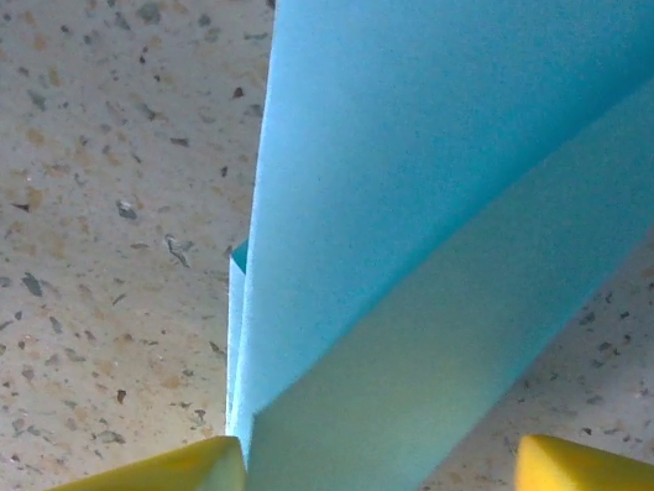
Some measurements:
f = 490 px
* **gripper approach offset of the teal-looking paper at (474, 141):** 11mm
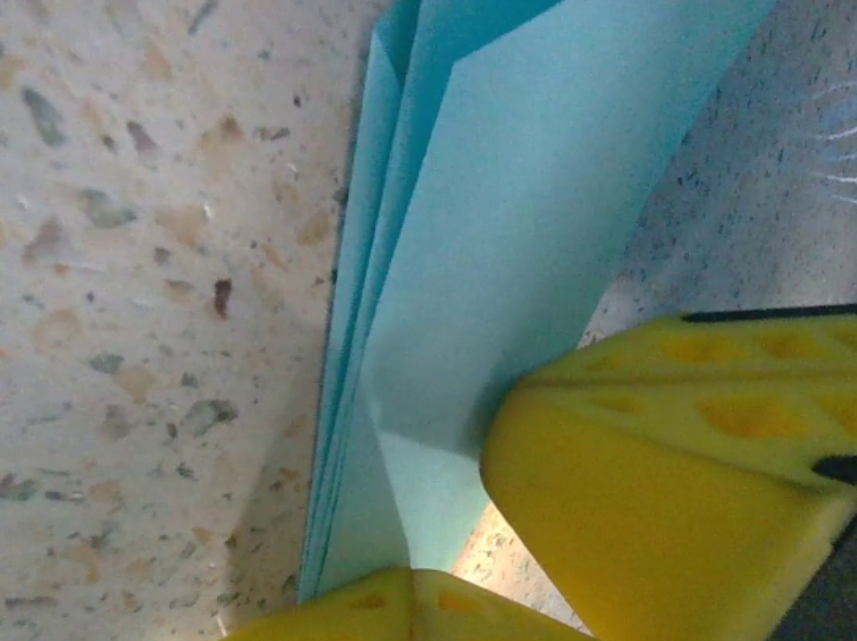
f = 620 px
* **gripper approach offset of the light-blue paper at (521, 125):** 15mm
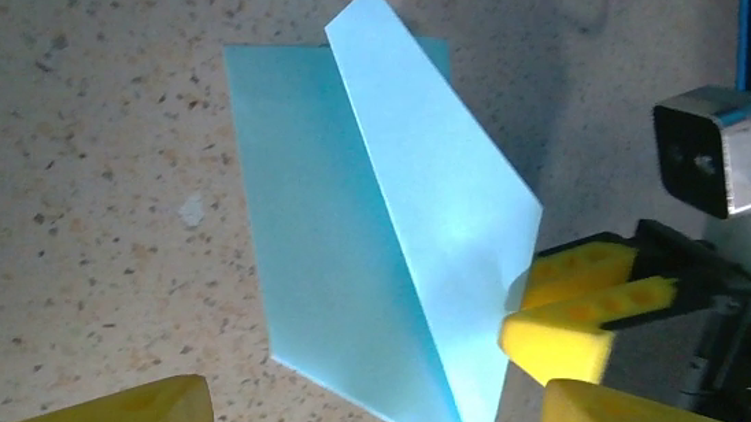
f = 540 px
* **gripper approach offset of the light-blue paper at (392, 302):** 109mm
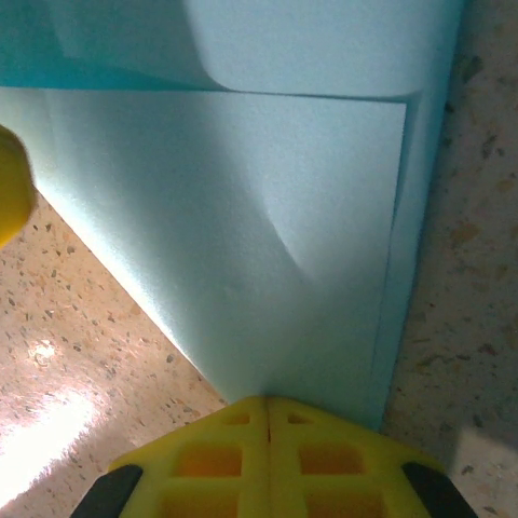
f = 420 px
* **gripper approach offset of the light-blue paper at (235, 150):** 6mm
